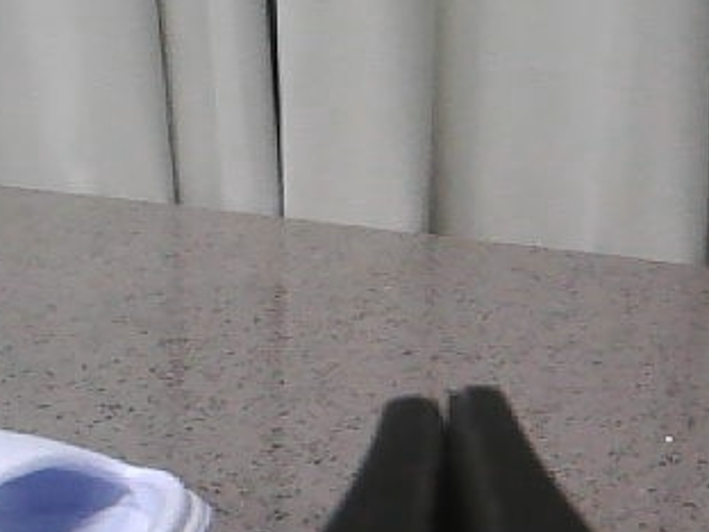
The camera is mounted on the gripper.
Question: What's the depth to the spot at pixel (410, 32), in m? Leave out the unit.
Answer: 0.644

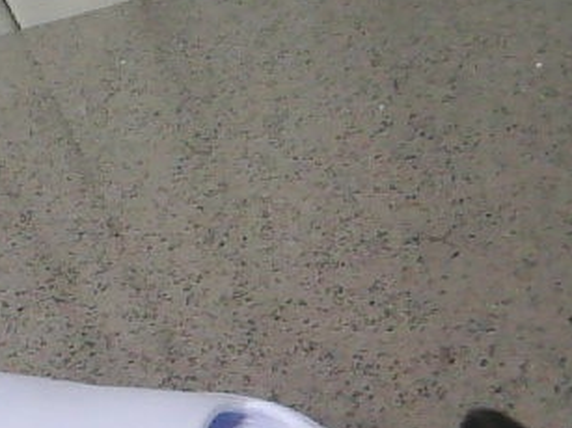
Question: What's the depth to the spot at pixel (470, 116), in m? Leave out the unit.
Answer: 0.426

